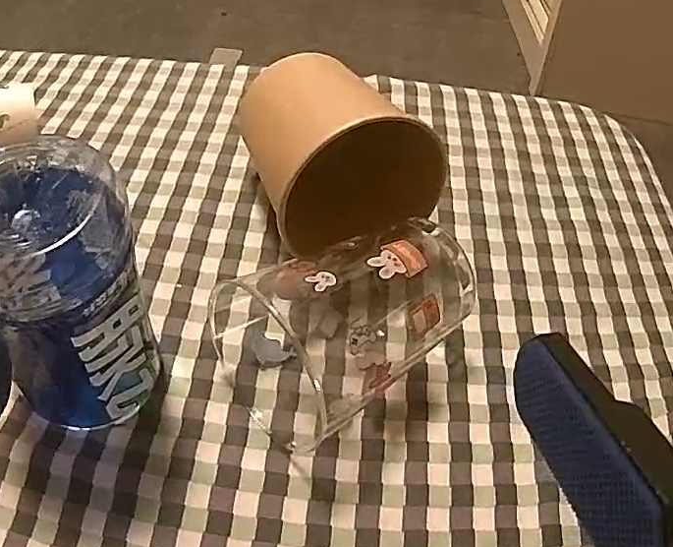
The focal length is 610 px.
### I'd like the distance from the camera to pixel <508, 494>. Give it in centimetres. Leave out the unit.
23.9

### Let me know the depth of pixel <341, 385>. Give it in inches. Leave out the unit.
8.3

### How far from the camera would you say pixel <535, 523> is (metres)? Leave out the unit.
0.230

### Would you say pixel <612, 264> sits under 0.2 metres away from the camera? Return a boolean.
false

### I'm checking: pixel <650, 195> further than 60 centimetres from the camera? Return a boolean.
false

